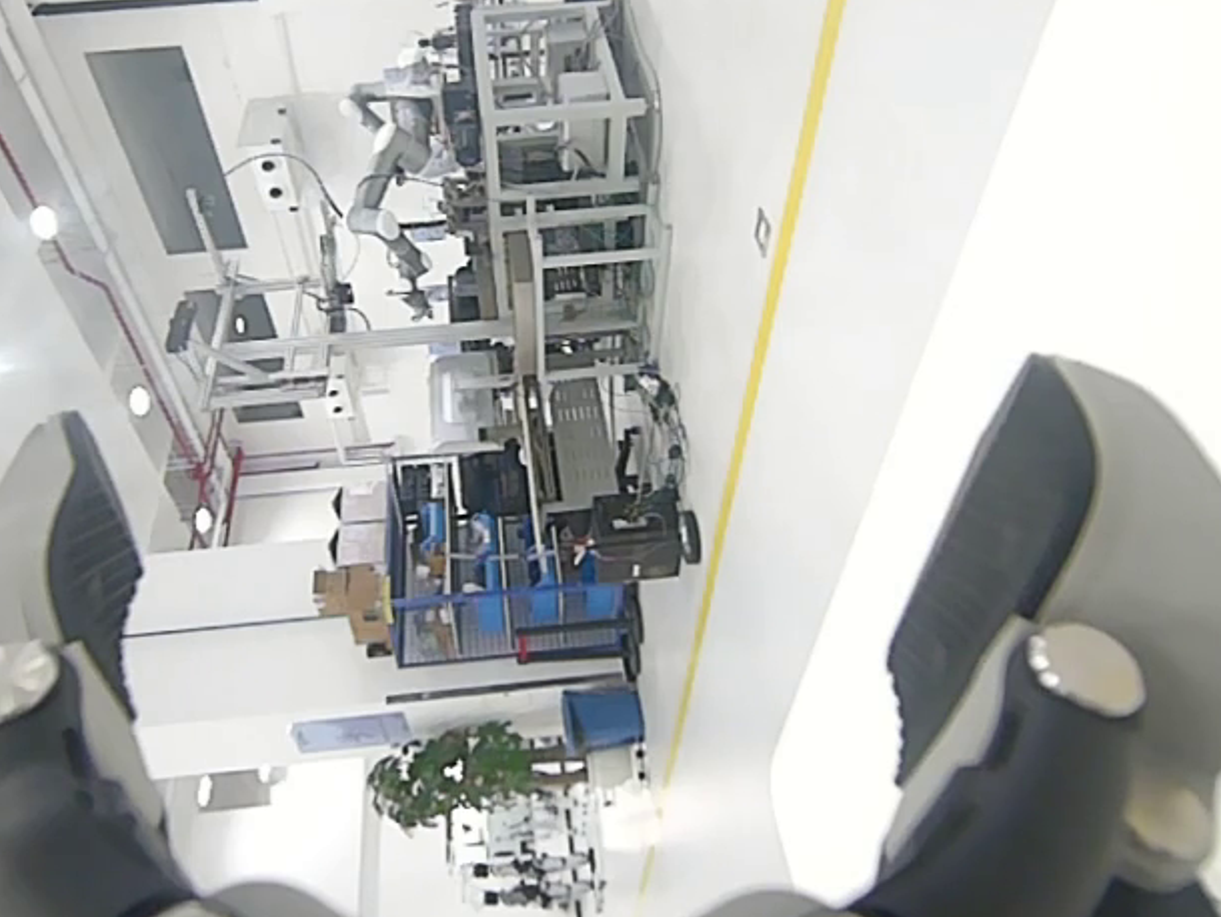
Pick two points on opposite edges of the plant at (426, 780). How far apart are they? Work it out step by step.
Real size ≈ 114.7 cm
Endpoints: (371, 799), (528, 747)
Size in pixels = sqrt((528 - 371)^2 + (799 - 747)^2) = 165 px
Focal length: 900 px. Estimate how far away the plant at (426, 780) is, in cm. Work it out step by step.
Distance from the camera = focal length * real size / size in pixels = 900 * 114.7 / 165 = 625.6 cm
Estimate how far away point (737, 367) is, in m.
3.221
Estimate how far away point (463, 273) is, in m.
4.738
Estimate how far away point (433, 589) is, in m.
5.570
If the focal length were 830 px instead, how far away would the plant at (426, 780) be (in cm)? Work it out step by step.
Distance from the camera = focal length * real size / size in pixels = 830 * 114.7 / 165 = 577.0 cm
